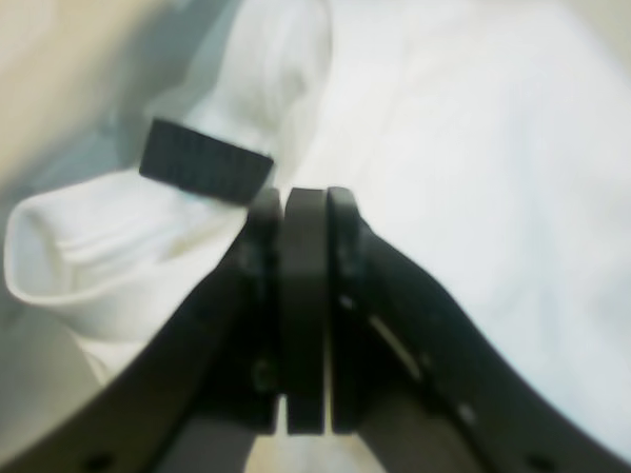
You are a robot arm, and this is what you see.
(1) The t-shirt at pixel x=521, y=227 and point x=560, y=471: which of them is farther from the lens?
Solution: The t-shirt at pixel x=521, y=227
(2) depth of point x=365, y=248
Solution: 9.6 cm
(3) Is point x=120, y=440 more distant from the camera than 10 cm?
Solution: No
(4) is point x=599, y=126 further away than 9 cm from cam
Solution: Yes
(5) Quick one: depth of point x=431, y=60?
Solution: 22.2 cm
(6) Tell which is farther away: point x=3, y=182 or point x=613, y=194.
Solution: Point x=3, y=182
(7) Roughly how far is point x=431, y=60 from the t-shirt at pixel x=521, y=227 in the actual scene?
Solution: 7.3 cm
